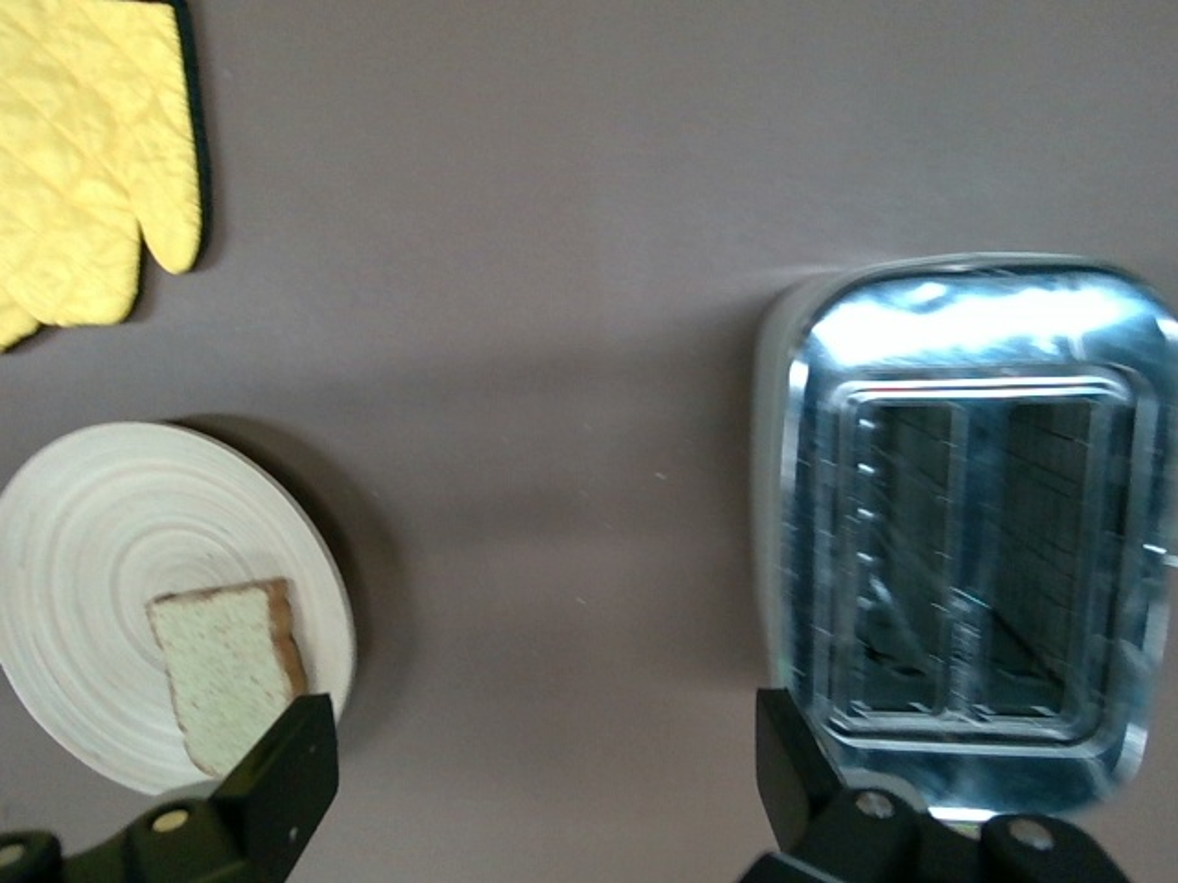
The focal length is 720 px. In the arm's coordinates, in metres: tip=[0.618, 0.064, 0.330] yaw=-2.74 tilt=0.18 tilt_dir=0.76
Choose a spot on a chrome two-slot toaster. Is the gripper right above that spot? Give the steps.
Chrome two-slot toaster: pixel (974, 534)
Going straight down, the gripper lands at: (655, 444)
Error right in the picture: about 0.145 m
Error up in the picture: about -0.002 m
Picture right, in the arm's axes = (cos(yaw), sin(yaw)) = (cos(-2.74), sin(-2.74)) = (-0.920, -0.391)
Picture up, in the arm's axes = (-sin(yaw), cos(yaw)) = (0.391, -0.920)
Move = error right * picture right + error up * picture up = 0.145 * (-0.920, -0.391) + (-0.002) * (0.391, -0.920) = (-0.134, -0.055) m
Goal = tip + move = (0.618, 0.064) + (-0.134, -0.055) = (0.484, 0.009) m
Distance to move = sqrt((-0.134)^2 + (-0.055)^2) = 0.145 m
Lined up (within 0.02 m)? 0.145 >= 0.02, so no
